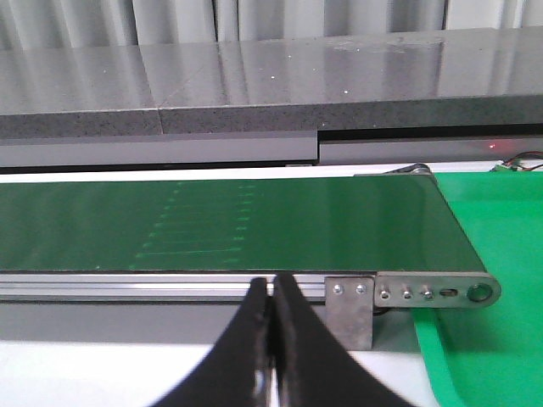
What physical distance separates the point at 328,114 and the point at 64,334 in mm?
391

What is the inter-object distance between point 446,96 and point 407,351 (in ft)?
1.164

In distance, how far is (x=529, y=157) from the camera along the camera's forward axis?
0.550 meters

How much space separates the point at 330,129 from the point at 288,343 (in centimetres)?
50.1

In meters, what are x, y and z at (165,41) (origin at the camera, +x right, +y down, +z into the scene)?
(-0.295, -0.413, 1.122)

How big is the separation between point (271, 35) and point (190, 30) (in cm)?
21.9

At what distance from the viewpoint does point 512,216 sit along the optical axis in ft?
1.465

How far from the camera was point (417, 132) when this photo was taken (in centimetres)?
56.9

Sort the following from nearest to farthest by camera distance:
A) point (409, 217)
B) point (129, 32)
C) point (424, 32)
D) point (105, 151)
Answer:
point (409, 217) < point (105, 151) < point (424, 32) < point (129, 32)

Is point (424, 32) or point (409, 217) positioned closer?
point (409, 217)

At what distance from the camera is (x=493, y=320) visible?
0.324 meters

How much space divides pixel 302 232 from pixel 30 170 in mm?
511

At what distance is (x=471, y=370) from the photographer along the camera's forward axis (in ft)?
0.942

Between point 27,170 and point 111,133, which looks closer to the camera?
point 111,133

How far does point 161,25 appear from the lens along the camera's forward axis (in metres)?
1.106

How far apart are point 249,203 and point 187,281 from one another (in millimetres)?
103

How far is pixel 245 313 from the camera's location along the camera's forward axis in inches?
3.62

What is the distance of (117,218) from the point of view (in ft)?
1.215

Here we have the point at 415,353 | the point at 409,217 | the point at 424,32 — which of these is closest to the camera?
the point at 415,353

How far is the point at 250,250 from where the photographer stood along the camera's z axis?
31.6 centimetres

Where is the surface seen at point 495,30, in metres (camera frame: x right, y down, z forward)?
(0.513, -0.384, 0.976)

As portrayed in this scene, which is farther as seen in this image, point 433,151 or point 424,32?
point 424,32

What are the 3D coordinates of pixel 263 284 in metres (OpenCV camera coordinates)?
(-0.003, 0.023, 0.108)
